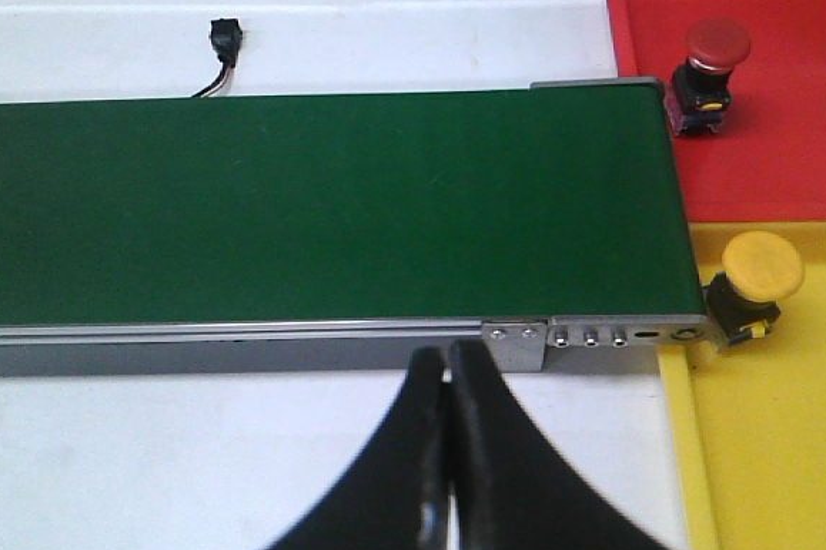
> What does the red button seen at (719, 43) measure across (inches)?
1.4 in
